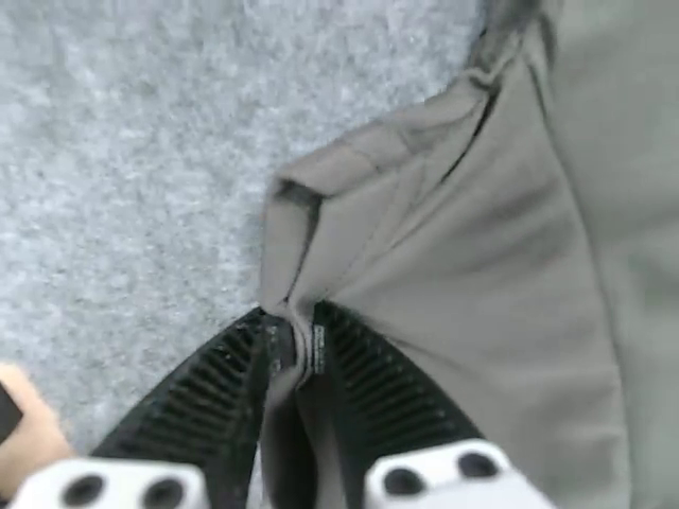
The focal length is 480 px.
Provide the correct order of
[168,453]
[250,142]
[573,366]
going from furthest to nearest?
[573,366] → [250,142] → [168,453]

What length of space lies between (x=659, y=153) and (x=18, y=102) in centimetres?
13.6

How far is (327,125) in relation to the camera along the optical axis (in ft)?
0.336

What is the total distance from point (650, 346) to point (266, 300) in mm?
102

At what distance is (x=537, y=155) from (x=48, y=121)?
103mm

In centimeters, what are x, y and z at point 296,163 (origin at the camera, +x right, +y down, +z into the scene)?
(-0.8, -1.8, 10.4)

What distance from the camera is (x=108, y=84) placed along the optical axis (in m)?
0.097

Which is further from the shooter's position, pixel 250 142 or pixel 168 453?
pixel 250 142

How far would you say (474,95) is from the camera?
0.321 ft

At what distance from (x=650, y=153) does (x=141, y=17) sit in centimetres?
11.0

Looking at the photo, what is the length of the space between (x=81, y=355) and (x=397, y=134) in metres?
0.098

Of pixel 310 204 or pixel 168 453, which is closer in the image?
pixel 168 453

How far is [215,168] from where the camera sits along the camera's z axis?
0.345 ft

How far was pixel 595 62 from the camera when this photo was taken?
0.321 ft

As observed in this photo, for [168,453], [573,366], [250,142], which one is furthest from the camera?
[573,366]

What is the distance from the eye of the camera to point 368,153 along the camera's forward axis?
0.334ft

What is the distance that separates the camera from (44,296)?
0.118 meters

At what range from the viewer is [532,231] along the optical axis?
114mm

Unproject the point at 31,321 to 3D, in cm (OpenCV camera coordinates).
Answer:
(-7.5, 1.8, 12.1)

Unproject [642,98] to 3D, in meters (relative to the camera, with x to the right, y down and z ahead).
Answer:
(0.065, -0.032, 0.102)

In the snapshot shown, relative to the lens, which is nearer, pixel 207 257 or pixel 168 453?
pixel 168 453

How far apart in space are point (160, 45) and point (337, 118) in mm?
37

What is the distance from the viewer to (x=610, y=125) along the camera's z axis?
0.104m
